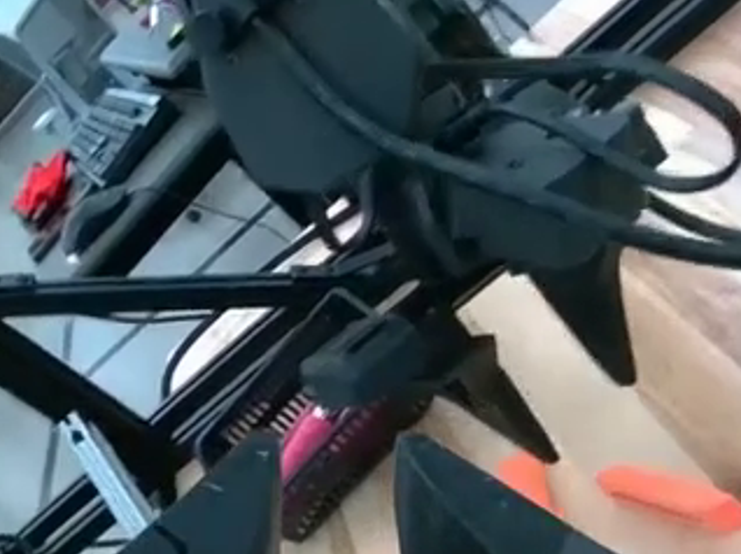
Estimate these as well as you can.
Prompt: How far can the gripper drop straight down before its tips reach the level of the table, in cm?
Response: ~25.5 cm

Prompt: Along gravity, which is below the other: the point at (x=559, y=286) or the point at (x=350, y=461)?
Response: the point at (x=350, y=461)

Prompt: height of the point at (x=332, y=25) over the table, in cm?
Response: ~25.6 cm

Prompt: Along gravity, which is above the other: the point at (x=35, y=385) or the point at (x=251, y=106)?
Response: the point at (x=251, y=106)

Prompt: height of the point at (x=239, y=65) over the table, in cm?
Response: ~26.4 cm

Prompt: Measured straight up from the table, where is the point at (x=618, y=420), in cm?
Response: ~0.0 cm

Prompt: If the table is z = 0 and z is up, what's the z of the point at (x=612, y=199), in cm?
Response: ~15.1 cm

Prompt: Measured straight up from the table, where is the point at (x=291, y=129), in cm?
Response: ~24.2 cm

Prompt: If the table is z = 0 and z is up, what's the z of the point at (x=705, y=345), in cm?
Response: ~0.0 cm

